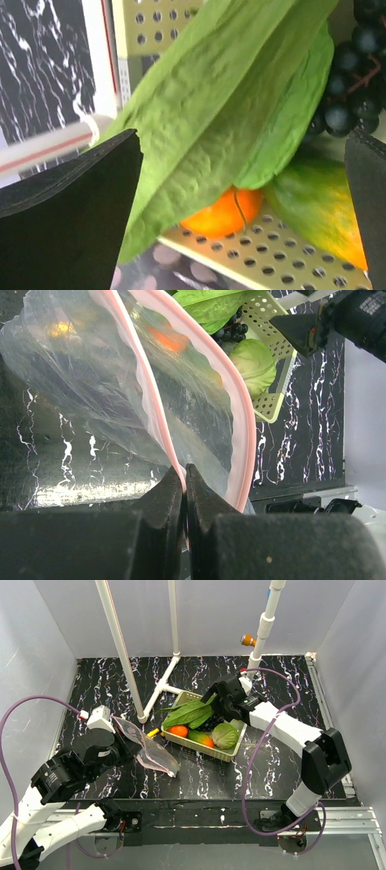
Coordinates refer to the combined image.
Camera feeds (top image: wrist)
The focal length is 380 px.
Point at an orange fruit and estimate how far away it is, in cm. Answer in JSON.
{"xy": [225, 212], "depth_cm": 26.1}
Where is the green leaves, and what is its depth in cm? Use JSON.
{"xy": [243, 59], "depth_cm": 16.0}
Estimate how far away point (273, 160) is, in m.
0.22
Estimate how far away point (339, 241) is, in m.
0.23
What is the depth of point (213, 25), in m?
0.16
